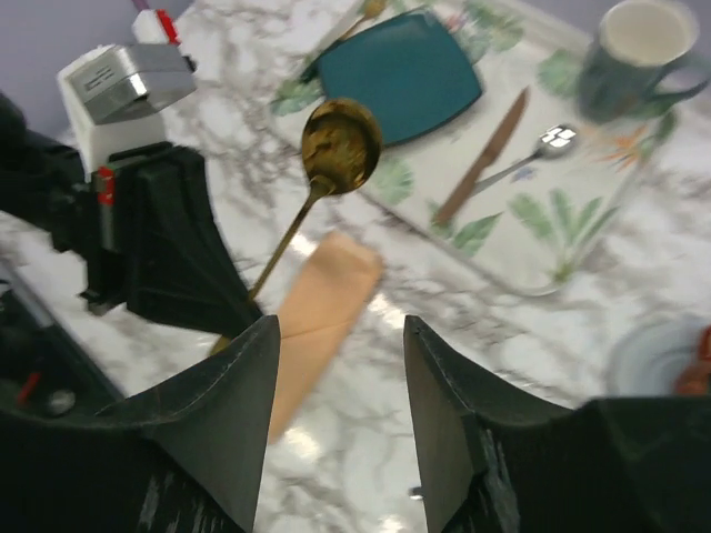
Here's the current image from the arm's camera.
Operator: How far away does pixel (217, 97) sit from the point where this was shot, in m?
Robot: 0.64 m
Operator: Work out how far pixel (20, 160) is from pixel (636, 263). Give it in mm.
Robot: 553 mm
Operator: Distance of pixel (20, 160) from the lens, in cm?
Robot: 25 cm
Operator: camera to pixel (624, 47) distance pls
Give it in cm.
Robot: 43 cm
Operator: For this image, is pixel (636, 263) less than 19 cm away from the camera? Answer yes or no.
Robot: no
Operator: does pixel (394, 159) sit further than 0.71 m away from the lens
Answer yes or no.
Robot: no
